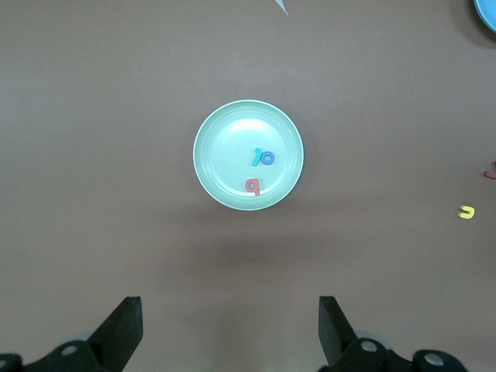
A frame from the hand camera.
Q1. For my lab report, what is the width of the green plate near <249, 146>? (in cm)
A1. 19.7

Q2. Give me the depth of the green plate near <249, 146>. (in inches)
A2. 21.8

